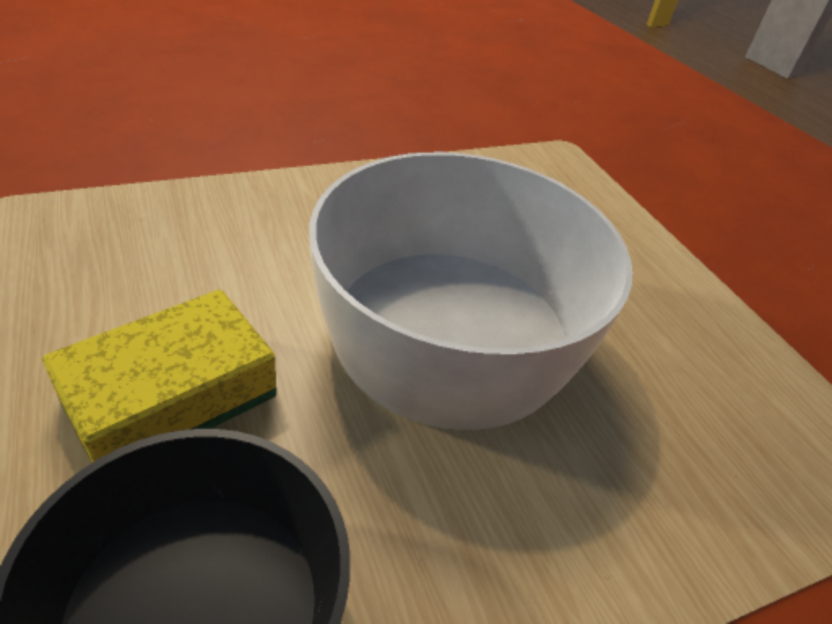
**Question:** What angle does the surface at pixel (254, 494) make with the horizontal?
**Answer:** Approx. 67°

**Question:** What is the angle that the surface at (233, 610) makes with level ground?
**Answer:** Approx. 0°

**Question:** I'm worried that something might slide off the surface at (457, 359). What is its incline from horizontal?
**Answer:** Approx. 87°

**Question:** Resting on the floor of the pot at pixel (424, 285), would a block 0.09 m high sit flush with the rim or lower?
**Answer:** No

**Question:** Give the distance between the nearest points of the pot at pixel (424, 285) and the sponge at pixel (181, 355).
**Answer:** Approx. 0.03 m

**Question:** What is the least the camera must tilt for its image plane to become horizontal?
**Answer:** Approx. 47°

